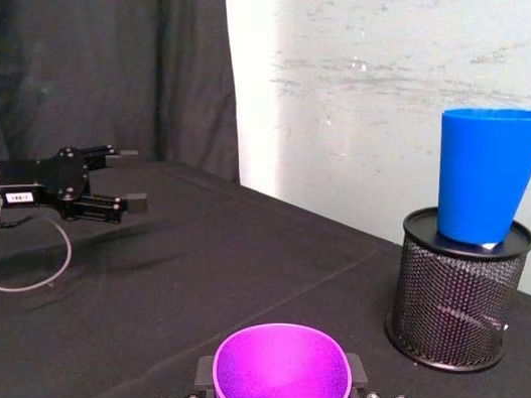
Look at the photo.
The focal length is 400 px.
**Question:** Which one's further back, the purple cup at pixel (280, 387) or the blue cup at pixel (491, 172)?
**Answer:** The blue cup.

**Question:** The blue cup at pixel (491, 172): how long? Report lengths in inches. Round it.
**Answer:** Around 4 inches.

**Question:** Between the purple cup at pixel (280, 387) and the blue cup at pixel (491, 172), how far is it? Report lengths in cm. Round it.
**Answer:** Around 18 centimeters.

